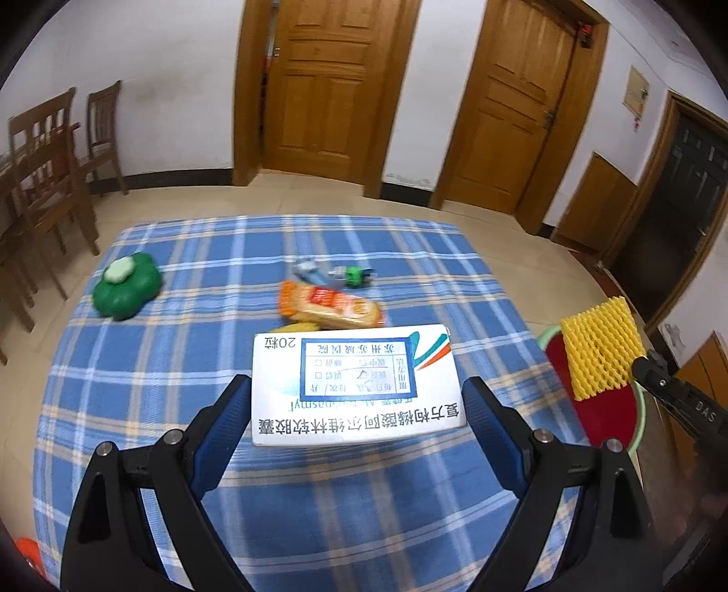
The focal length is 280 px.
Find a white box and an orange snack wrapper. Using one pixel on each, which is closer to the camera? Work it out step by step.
White box: pixel (357, 385), depth ≈ 10.9 cm
Orange snack wrapper: pixel (304, 303), depth ≈ 24.8 cm
Compare the depths: 10.9 < 24.8
Closer to the camera: white box
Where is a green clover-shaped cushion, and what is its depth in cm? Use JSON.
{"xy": [137, 293], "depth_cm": 22.3}
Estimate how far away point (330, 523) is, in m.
0.142
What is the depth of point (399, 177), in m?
1.666
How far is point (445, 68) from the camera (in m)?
1.120
